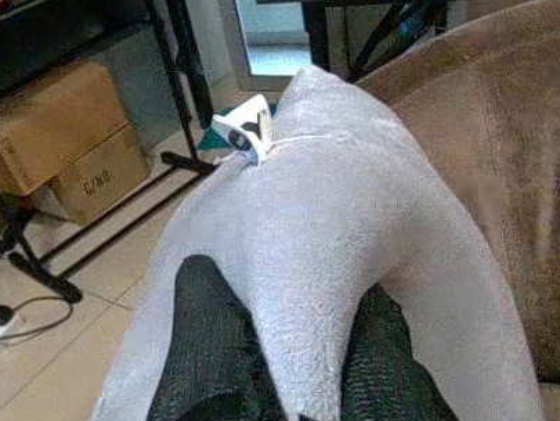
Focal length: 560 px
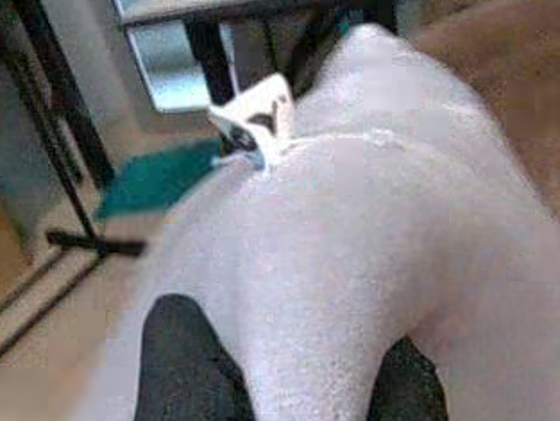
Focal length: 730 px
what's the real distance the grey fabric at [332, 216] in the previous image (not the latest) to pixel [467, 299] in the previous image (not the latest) 2.1 inches.
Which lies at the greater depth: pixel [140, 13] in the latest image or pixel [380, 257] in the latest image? Pixel [140, 13] in the latest image.
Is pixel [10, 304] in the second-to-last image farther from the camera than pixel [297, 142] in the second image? Yes.
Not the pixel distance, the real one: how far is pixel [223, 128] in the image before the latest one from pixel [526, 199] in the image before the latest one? 19.2 inches.
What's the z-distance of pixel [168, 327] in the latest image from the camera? 2.9 inches.
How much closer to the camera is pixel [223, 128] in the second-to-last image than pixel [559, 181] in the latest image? 12.8 inches.
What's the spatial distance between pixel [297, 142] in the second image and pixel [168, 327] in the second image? 1.4 inches.
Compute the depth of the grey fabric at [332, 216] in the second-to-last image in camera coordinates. 3.1 inches.
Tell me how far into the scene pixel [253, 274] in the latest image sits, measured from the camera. 2.9 inches.
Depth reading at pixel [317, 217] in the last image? 3.2 inches.
